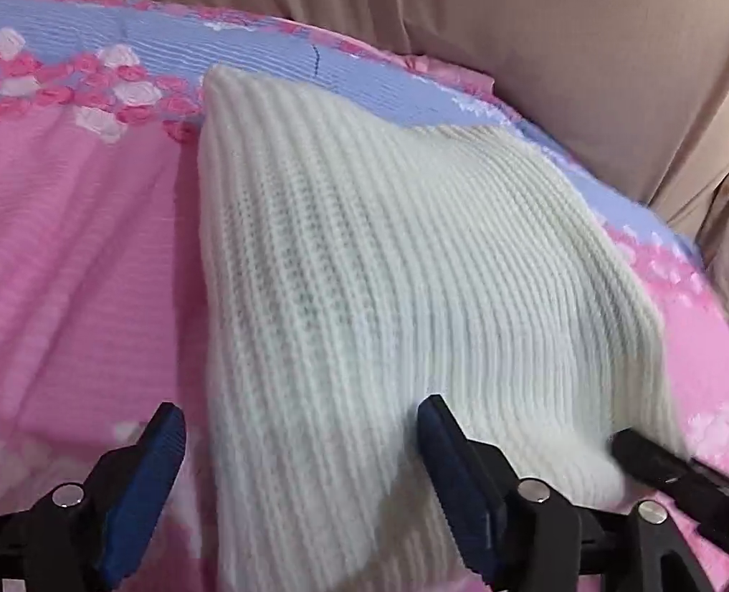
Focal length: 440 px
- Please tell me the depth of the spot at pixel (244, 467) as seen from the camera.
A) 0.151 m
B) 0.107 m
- B
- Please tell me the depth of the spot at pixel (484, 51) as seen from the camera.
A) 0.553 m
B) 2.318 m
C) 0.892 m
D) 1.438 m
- A
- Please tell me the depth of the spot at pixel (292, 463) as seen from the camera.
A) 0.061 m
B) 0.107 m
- B
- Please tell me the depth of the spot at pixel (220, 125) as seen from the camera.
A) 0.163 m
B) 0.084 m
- A
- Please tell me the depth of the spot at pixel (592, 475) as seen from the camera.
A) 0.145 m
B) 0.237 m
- A
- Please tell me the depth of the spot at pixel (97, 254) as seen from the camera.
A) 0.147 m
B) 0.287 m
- A
